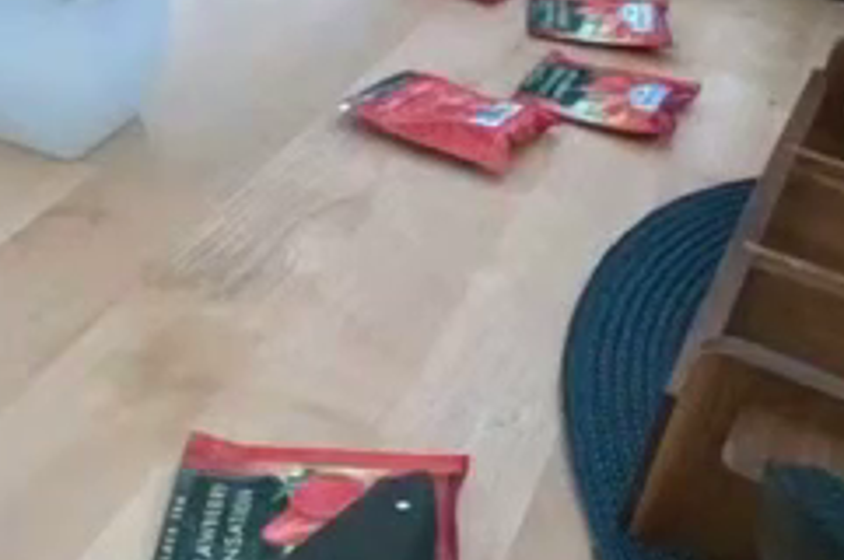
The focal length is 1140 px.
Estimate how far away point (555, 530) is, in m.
0.304
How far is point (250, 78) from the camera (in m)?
0.485
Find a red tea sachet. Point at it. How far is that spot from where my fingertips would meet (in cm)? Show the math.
Where the fingertips would meet: at (590, 496), depth ≈ 11.0 cm
Red tea sachet: at (621, 99), depth ≈ 51.7 cm
Forward = object depth − fingertip depth = 51.7 − 11.0 = 40.7 cm
Right of the fingertips ≈ 5.2 cm
Down from the fingertips ≈ -10.9 cm
Straight-line distance = √(forward² + right² + down²) = √(40.7² + 5.2² + (-10.9)²) = 42.5 cm
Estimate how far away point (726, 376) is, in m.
0.280
